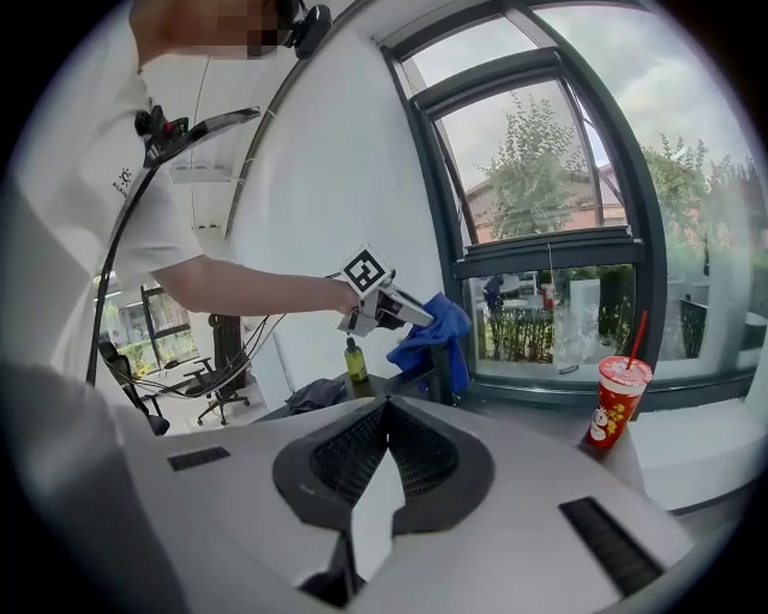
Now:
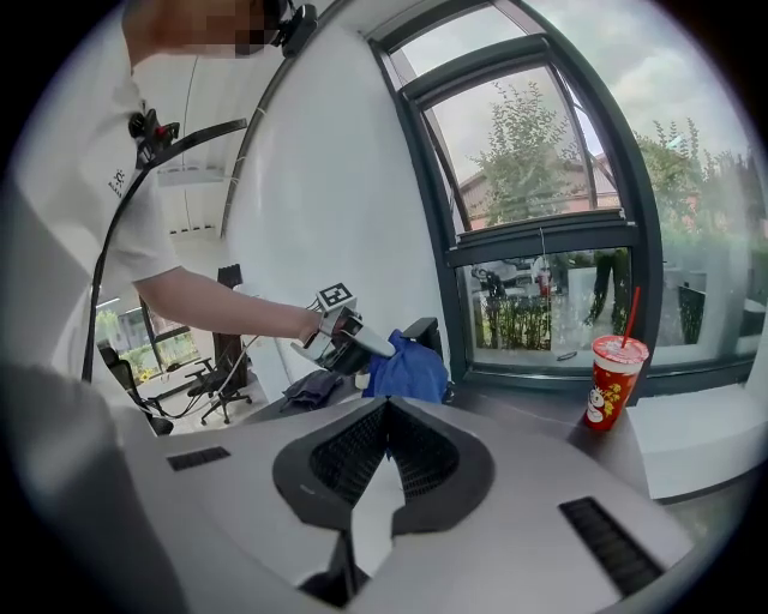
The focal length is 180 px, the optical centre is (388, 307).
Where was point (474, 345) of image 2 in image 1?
[477, 357]
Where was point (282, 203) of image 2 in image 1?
[289, 207]
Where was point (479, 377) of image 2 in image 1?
[481, 389]
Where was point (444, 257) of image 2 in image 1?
[451, 268]
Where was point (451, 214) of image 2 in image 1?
[459, 225]
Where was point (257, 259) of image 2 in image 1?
[262, 261]
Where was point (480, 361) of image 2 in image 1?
[482, 373]
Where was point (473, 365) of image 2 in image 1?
[475, 376]
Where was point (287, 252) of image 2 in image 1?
[292, 256]
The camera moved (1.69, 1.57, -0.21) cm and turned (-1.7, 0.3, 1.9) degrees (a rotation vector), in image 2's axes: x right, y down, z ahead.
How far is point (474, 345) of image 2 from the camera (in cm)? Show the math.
Match in image 1: (477, 357)
Lens distortion: small
Corrected for the turn = (477, 357) rotated by (1.7, -0.3, -1.9) degrees = (477, 348)
Shift in x = 477 - 474 = 3 px, too small to triangulate
Depth: about 92.6 cm
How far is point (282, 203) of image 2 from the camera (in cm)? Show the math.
Match in image 1: (289, 207)
Lens distortion: too large to triangulate
Depth: about 95.3 cm
